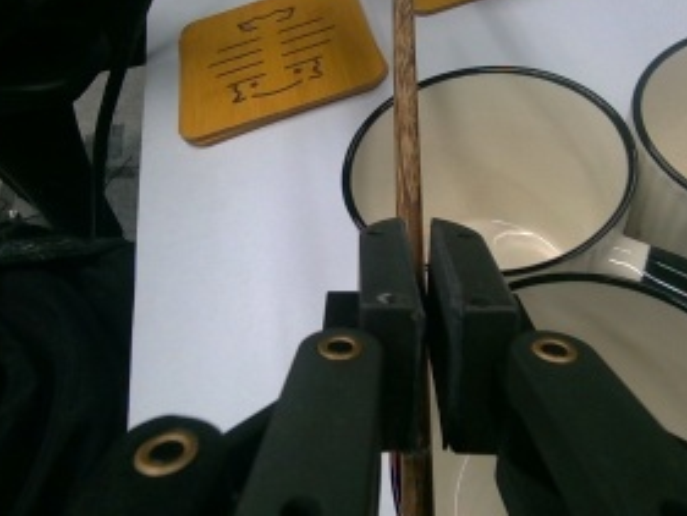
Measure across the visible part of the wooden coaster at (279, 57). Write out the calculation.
True size ≈ 14.0 cm
Opposite edges: (181, 90), (368, 25)
Apparent size = √((368 - 181)² + (90 - 25)²) = 198 px
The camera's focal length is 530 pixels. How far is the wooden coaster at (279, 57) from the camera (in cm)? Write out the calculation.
Distance from the camera = focal length · true size / apparent size = 530 · 14.0 / 198 = 37.5 cm
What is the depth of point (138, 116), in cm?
154.6
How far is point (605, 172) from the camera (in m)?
0.17
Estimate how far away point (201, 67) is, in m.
0.39
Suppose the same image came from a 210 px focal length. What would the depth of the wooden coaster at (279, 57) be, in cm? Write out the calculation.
Distance from the camera = focal length · true size / apparent size = 210 · 14.0 / 198 = 14.8 cm
